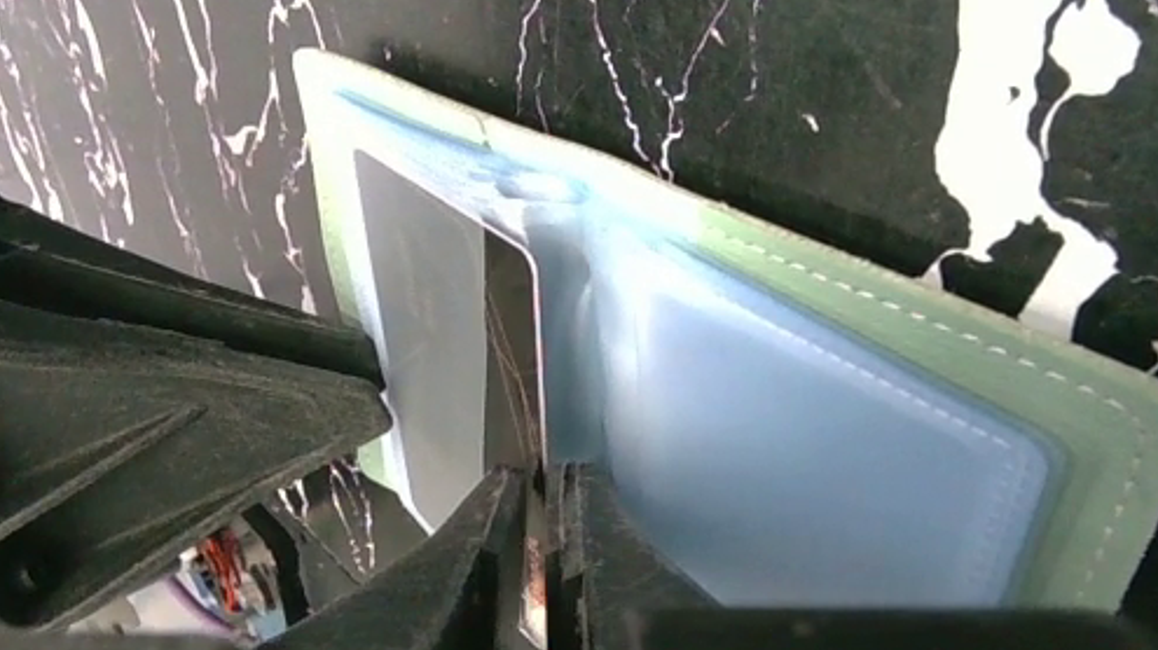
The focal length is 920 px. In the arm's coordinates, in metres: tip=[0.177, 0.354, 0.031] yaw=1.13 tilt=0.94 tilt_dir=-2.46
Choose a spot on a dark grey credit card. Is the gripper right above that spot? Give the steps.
Dark grey credit card: at (433, 344)
Spot straight below the gripper: (551, 472)
Error right in the picture: about -0.040 m
Error up in the picture: about 0.007 m
Picture right, in the arm's axes = (cos(yaw), sin(yaw)) = (cos(1.13), sin(1.13)) = (0.427, 0.904)
Picture up, in the arm's axes = (-sin(yaw), cos(yaw)) = (-0.904, 0.427)
Move = error right * picture right + error up * picture up = -0.040 * (0.427, 0.904) + 0.007 * (-0.904, 0.427) = (-0.023, -0.033) m
Goal = tip + move = (0.177, 0.354) + (-0.023, -0.033) = (0.154, 0.321) m
Length of the move = sqrt((-0.023)^2 + (-0.033)^2) = 0.040 m
Lined up (within 0.02 m)? 0.040 >= 0.02, so no
